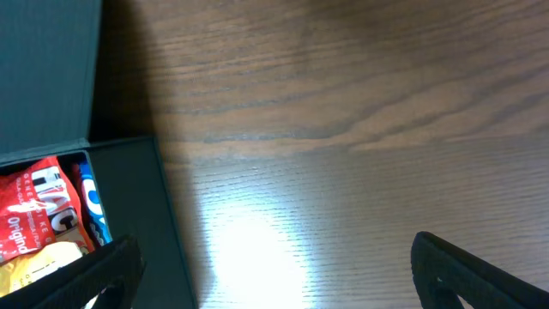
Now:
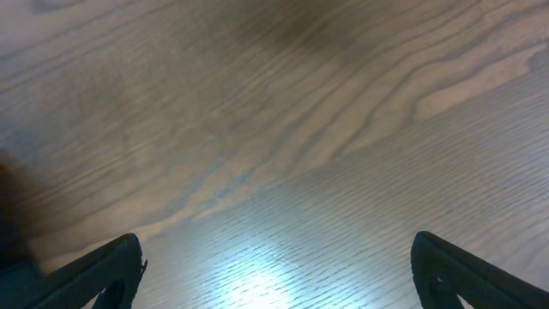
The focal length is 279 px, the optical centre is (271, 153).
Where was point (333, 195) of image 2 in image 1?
[517, 170]
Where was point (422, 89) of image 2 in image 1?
out of view
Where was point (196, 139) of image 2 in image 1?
[389, 60]
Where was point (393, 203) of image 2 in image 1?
out of view
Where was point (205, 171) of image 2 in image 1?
[386, 100]
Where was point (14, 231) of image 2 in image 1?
[140, 99]
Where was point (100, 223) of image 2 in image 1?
[243, 121]
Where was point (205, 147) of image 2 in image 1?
[397, 73]
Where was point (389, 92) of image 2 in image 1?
out of view
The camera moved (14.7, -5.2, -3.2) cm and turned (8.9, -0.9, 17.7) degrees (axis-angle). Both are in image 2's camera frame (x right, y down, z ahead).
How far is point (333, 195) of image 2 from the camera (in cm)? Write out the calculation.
Match in image 1: (517, 170)
Lens distortion: small
Corrected for the turn = (517, 170) rotated by (-8.9, 0.9, -17.7) degrees = (525, 136)
Parallax in x = 525 - 333 = 192 px
Pixels from centre = 525 - 271 = 254 px
Depth = (focal length * move right - pixels from centre * move ahead) / parallax = (279 * 14.7 - 254 * (-3.2)) / 192 = (4101.3 - (-812.8)) / 192 = 4914.1 / 192 = 25.6 cm
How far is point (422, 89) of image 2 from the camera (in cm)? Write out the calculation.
Match in image 1: out of view, so can't triangulate
Estimated depth ~ 24.1 cm
